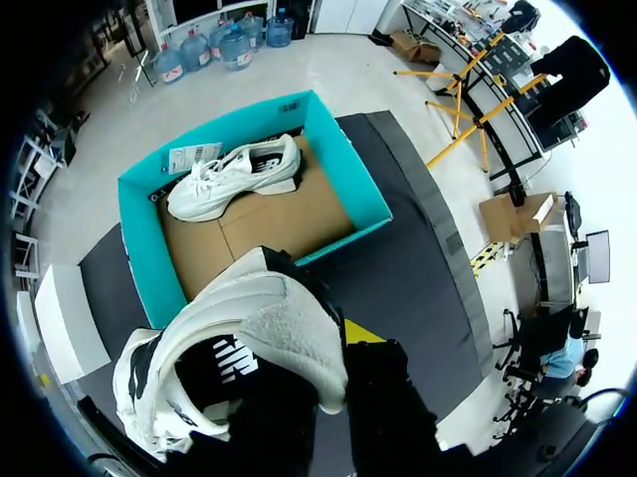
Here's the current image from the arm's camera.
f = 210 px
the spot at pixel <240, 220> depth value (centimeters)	39.6
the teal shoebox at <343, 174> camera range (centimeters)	36.7
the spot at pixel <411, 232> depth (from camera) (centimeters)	48.2
